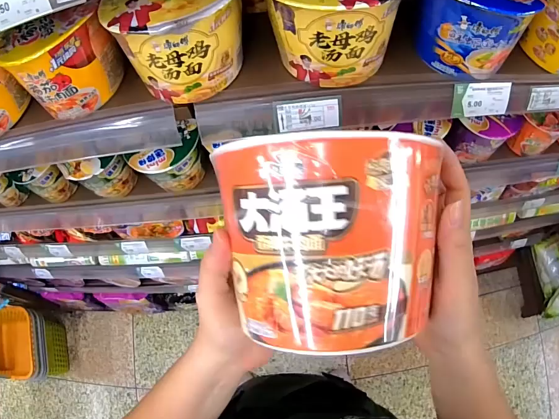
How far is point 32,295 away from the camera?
121.5 centimetres

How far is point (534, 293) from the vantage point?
1279 mm

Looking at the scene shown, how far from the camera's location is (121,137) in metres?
0.48

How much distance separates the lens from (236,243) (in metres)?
0.21

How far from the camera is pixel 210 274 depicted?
22.1 centimetres

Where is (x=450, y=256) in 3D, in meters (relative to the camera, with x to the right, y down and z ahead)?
(0.098, 0.029, 0.203)

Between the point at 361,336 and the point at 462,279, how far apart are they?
7.4 cm

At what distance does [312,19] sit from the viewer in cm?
26.3

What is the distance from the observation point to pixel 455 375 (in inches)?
9.10

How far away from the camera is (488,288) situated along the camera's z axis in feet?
4.67

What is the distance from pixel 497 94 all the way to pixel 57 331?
5.498 ft

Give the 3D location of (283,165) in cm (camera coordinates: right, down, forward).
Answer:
(0.2, -2.0, 17.6)

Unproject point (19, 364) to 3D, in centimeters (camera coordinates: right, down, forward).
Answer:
(-114.3, 71.2, 128.3)

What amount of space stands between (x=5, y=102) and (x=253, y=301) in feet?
1.22

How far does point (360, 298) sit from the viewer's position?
17.5cm
